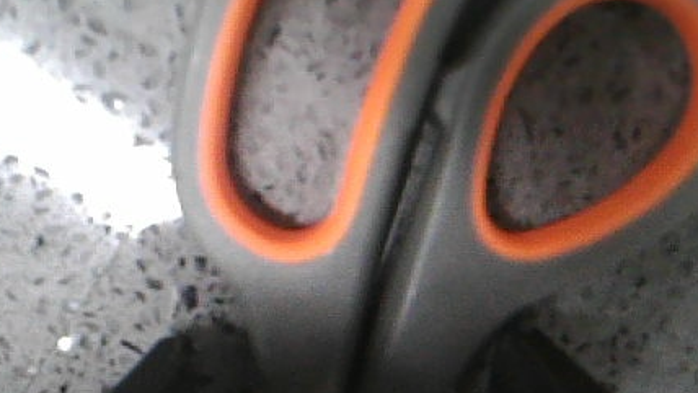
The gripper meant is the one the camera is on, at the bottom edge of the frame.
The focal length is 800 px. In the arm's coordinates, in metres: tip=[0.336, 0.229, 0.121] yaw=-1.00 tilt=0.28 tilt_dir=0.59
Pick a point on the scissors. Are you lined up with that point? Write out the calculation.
Scissors: at (357, 271)
Spot straight below the gripper: (351, 386)
Gap right in the picture ≈ 0.001 m
Gap up in the picture ≈ 0.018 m
Picture right, in the arm's axes = (cos(yaw), sin(yaw)) = (cos(-1.00), sin(-1.00)) = (0.540, -0.841)
Picture up, in the arm's axes = (-sin(yaw), cos(yaw)) = (0.841, 0.540)
Move = gap right * picture right + gap up * picture up = 0.001 * (0.540, -0.841) + 0.018 * (0.841, 0.540) = (0.016, 0.009) m
Goal = tip + move = (0.336, 0.229) + (0.016, 0.009) = (0.352, 0.238) m
Distance to move = sqrt(0.016^2 + 0.009^2) = 0.018 m
Lined up (within 0.02 m)? 0.018 < 0.02, so yes
